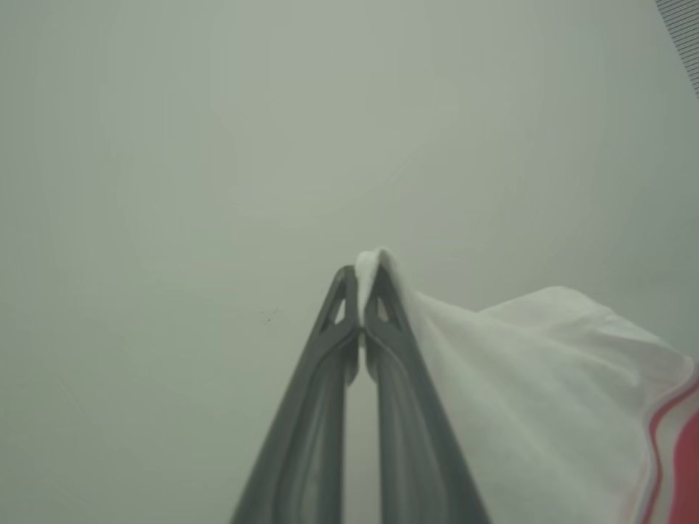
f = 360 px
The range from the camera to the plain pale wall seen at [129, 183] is 51 cm.
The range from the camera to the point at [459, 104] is 65 cm.
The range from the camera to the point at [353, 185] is 58 cm.
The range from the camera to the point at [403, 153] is 61 cm.
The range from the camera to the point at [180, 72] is 56 cm.
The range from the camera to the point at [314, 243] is 54 cm.
